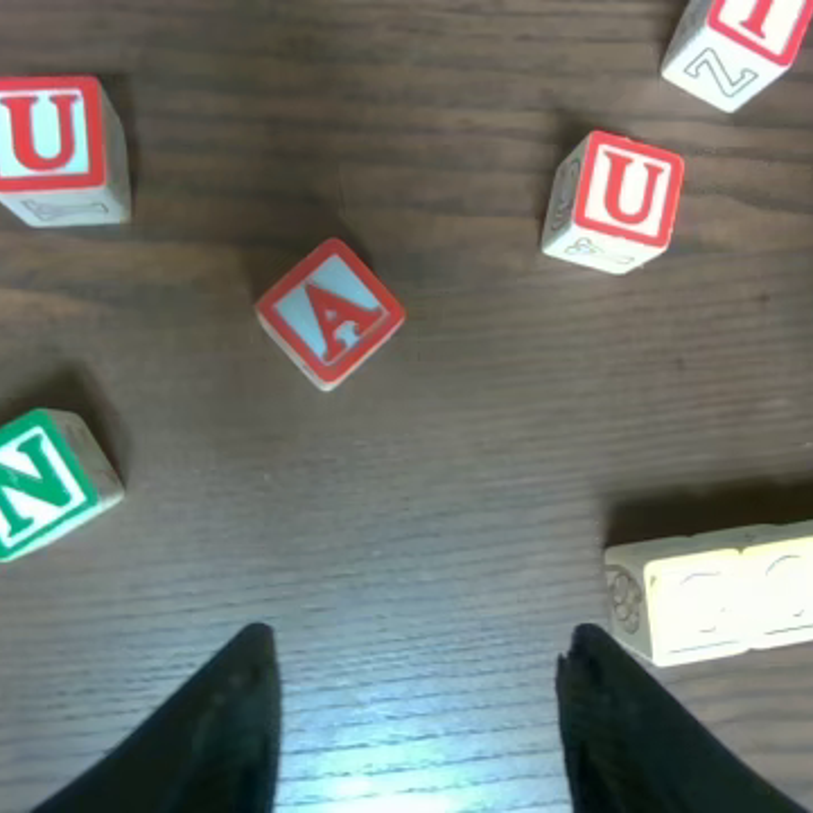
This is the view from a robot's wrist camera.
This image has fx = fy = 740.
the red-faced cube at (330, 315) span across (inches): 1.2
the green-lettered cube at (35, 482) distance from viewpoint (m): 0.183
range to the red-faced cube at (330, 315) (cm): 19.6
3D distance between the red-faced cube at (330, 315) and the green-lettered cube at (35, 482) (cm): 8.6
